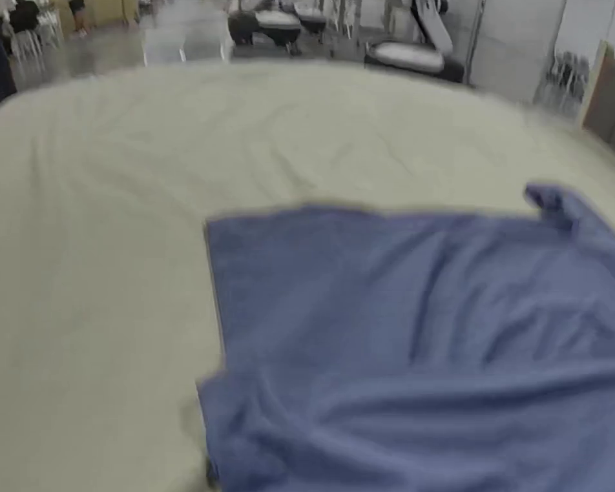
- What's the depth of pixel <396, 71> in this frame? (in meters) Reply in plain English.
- Seen from the camera, pixel <396, 71> lies at a depth of 2.485 m.
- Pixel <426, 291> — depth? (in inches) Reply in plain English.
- Pixel <426, 291> has a depth from the camera of 12.4 in.
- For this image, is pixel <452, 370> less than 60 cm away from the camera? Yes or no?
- Yes
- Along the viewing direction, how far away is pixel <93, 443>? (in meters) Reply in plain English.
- In camera coordinates, pixel <93, 443> has a depth of 0.172 m.
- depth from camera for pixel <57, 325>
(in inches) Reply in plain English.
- The distance from the camera to pixel <57, 325> is 9.3 in.
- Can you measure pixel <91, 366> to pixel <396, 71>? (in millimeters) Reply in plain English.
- distance from pixel <91, 366> to pixel <396, 71> is roughly 2765 mm
